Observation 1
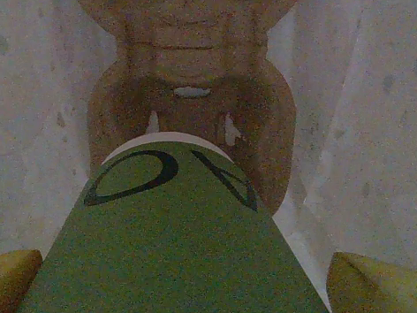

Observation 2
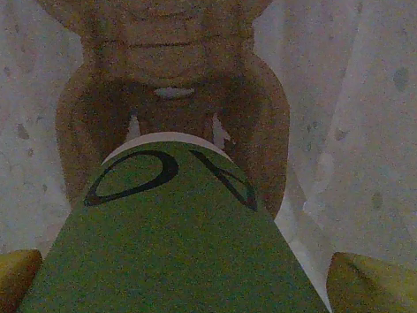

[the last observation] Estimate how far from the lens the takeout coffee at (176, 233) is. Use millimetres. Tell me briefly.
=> Depth: 74 millimeters.
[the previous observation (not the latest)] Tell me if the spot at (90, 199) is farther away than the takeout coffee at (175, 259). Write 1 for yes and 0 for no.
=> 1
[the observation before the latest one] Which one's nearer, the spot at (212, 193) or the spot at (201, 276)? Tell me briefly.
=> Going with the spot at (201, 276).
